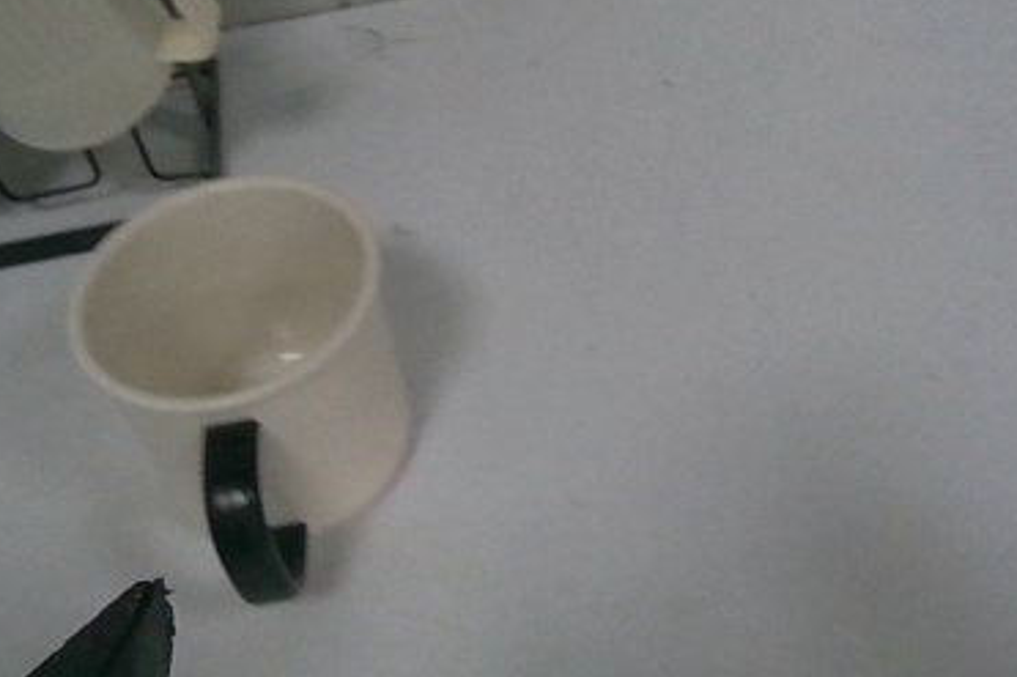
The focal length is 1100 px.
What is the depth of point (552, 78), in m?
0.521
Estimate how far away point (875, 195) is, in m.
0.450
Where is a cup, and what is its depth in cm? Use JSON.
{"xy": [228, 316], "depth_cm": 39.7}
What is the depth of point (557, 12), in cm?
55.7
